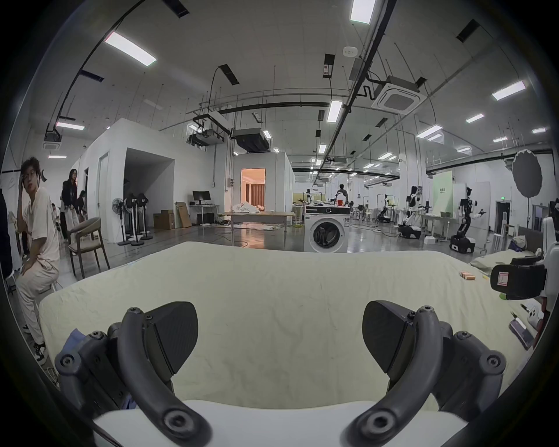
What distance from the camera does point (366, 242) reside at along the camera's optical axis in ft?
11.91

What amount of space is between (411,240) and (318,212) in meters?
3.63

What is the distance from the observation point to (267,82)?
441.8 cm

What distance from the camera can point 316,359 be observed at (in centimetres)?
26.0

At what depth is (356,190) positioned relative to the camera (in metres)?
7.57

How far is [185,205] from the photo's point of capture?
514.5 cm

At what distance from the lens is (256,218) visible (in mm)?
2127

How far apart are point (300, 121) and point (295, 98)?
239.3cm

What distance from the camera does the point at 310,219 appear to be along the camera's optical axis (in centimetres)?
206.6

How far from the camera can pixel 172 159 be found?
448.4 centimetres

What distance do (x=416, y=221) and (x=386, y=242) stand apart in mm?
1825

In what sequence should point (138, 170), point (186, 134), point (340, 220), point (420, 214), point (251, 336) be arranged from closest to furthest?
1. point (251, 336)
2. point (340, 220)
3. point (420, 214)
4. point (138, 170)
5. point (186, 134)

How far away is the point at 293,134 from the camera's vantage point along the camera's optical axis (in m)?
8.40

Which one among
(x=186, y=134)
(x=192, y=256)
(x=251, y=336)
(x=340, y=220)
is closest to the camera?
(x=251, y=336)

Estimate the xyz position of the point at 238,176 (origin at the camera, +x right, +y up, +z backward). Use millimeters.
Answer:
(-1865, 2151, -7110)

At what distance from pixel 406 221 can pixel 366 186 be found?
3.93 m

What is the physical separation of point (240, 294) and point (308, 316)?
243mm

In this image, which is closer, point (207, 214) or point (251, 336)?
point (251, 336)

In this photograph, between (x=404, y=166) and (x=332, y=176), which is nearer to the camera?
(x=404, y=166)

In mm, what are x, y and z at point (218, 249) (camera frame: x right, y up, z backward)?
(-401, -166, -1018)

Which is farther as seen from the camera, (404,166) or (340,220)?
(404,166)

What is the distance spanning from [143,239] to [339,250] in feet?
13.94

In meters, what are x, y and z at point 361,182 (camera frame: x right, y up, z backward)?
(4.102, 2.088, -7.497)
